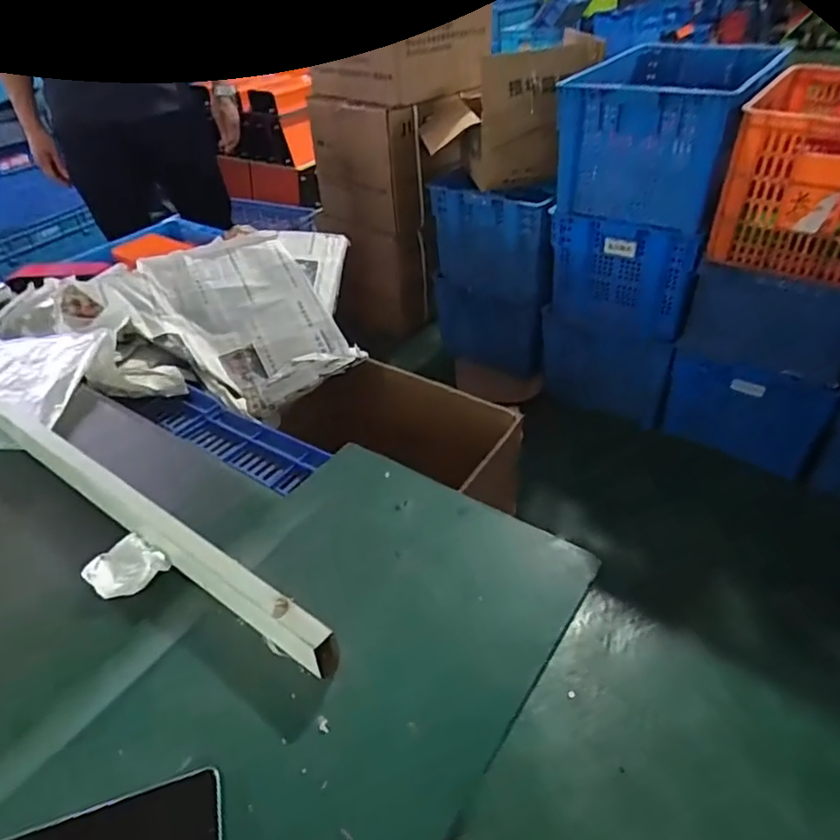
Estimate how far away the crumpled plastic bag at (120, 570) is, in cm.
52.2
